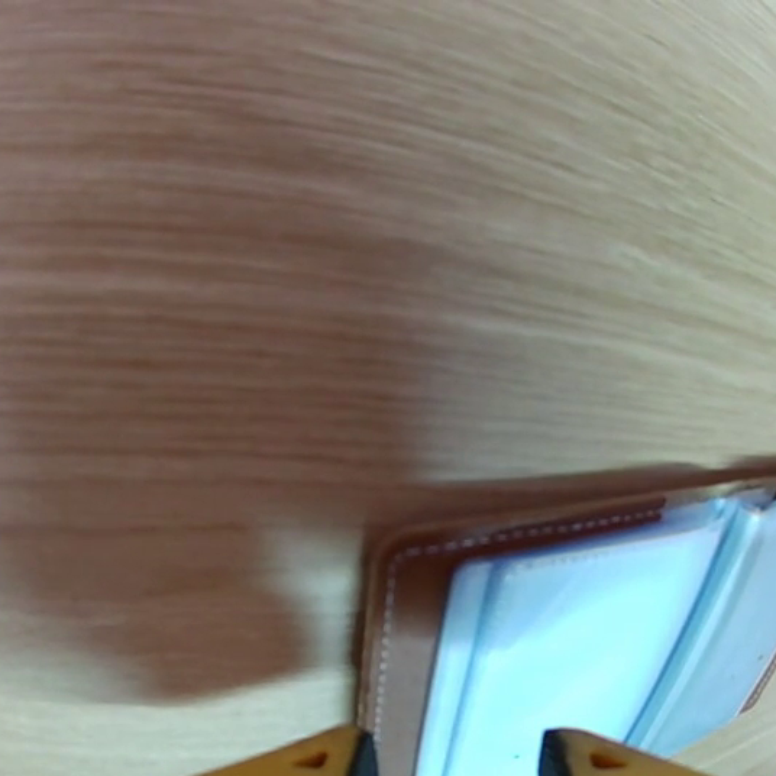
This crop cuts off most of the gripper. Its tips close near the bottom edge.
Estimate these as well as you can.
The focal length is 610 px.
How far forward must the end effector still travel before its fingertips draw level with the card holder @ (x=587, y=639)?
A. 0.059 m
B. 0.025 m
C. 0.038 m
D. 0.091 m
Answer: B
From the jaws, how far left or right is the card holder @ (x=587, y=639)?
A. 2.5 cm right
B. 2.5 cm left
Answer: A
